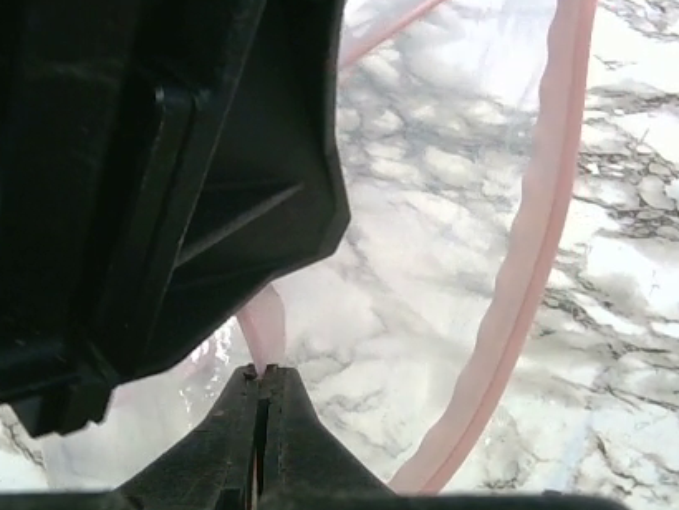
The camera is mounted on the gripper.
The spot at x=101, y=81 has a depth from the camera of 6.1 cm.
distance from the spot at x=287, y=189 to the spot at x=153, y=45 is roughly 5.4 cm
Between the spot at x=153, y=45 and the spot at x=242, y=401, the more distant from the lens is the spot at x=242, y=401.
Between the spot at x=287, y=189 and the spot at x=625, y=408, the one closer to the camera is the spot at x=287, y=189.
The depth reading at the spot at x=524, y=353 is 34.3 cm.
